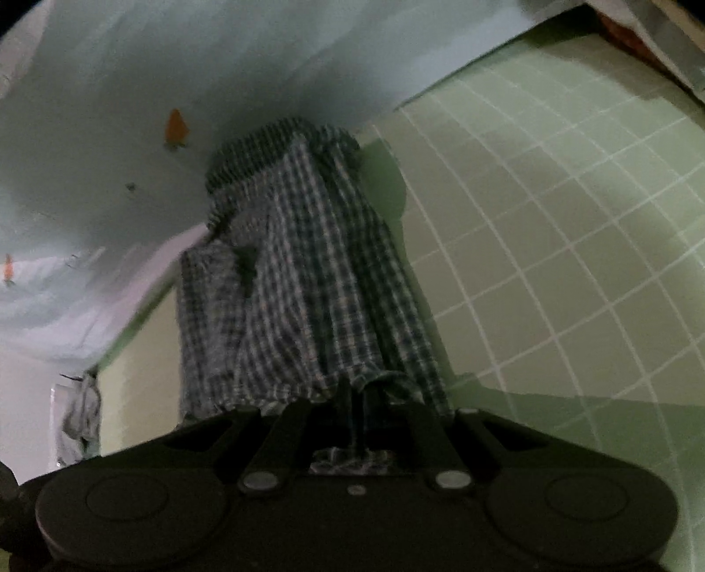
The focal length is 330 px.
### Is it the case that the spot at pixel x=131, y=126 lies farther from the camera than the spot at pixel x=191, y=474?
Yes

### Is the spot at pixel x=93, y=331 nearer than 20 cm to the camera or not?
No

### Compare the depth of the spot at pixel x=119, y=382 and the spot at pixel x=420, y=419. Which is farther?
spot at pixel x=119, y=382

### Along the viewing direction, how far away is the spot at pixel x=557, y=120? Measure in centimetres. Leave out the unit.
16.1

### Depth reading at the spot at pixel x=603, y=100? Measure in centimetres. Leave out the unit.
14.3

